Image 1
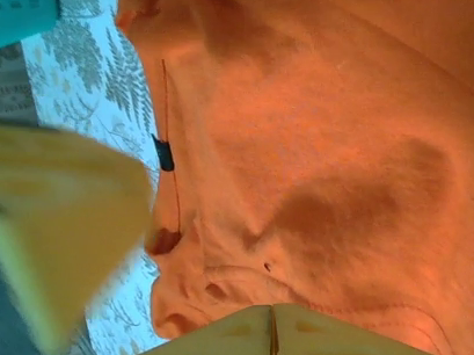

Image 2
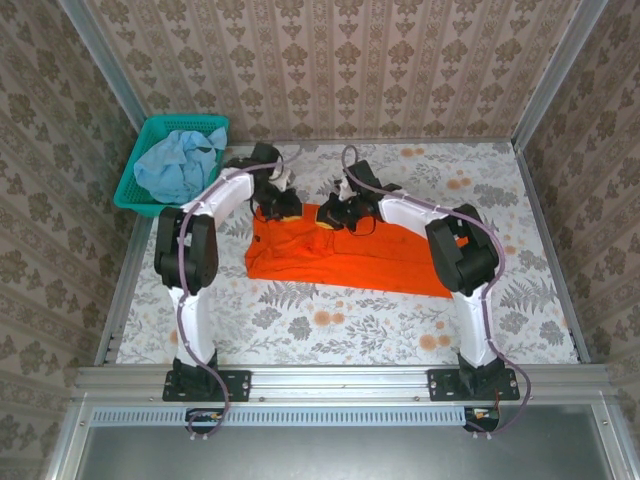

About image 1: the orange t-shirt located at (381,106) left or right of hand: Right.
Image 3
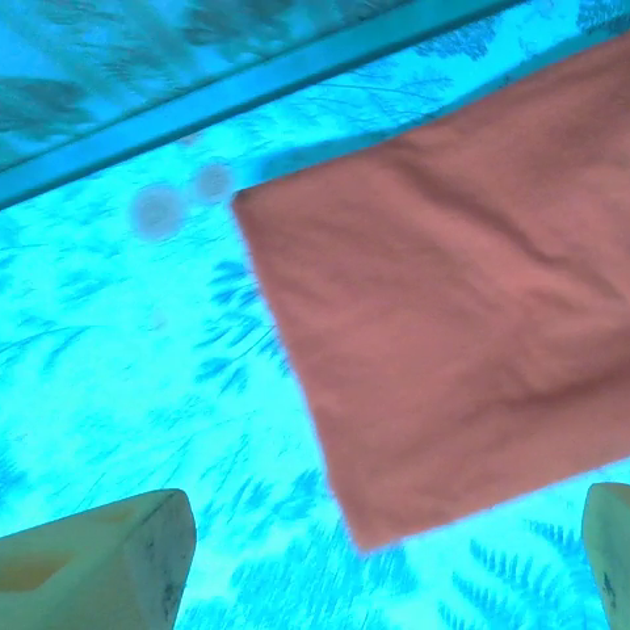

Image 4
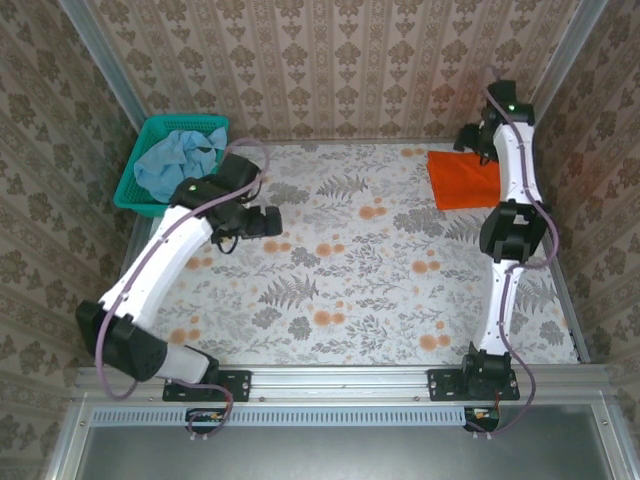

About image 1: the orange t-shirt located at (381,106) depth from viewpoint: 13.8 cm.
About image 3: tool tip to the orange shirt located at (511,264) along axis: 18.3 cm.
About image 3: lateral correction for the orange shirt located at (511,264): Right by 6.7 cm.
